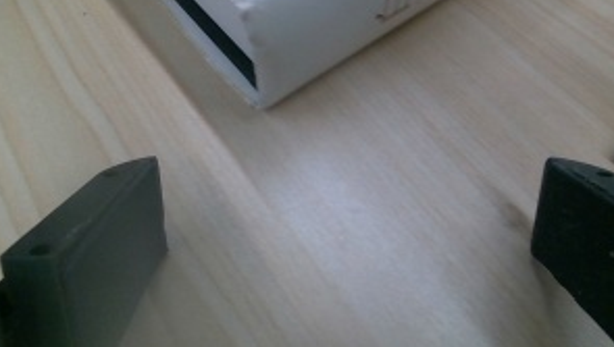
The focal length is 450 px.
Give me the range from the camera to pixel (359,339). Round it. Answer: The depth is 9 cm.
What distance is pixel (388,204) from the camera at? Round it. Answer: About 11 cm.
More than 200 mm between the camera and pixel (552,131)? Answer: No.
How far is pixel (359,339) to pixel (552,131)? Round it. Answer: Somewhere around 7 cm.
